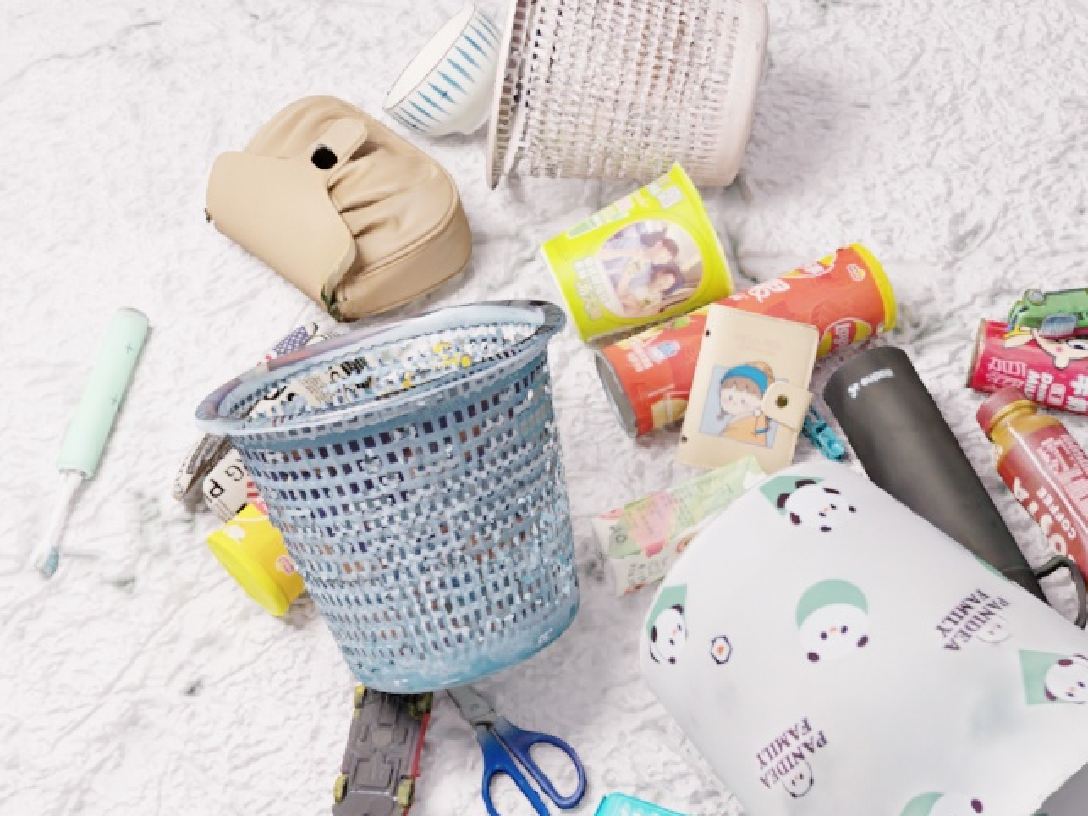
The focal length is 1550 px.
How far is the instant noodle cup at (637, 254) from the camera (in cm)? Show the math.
Edges: (561, 292), (713, 225)
Physical span across the view ≈ 12.4 cm
Span in the image = √((713 − 561)² + (292 − 225)²) = 166 px
Depth = focal length × physical span ÷ span in the image = 1550 × 12.4 ÷ 166 = 115.8 cm
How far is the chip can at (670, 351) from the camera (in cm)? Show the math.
Edges: (611, 397), (888, 278)
Physical span across the view ≈ 22.0 cm
Span in the image = √((888 − 611)² + (397 − 278)²) = 301 px
Depth = focal length × physical span ÷ span in the image = 1550 × 22.0 ÷ 301 = 113.3 cm
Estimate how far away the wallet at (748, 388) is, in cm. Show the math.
Edges: (741, 309), (703, 470)
Physical span across the view ≈ 11.6 cm
Span in the image = √((741 − 703)² + (470 − 309)²) = 165 px
Depth = focal length × physical span ÷ span in the image = 1550 × 11.6 ÷ 165 = 109.0 cm
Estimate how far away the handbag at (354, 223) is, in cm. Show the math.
Edges: (254, 135), (449, 280)
Physical span across the view ≈ 18.8 cm
Span in the image = √((449 − 254)² + (280 − 135)²) = 243 px
Depth = focal length × physical span ÷ span in the image = 1550 × 18.8 ÷ 243 = 119.9 cm
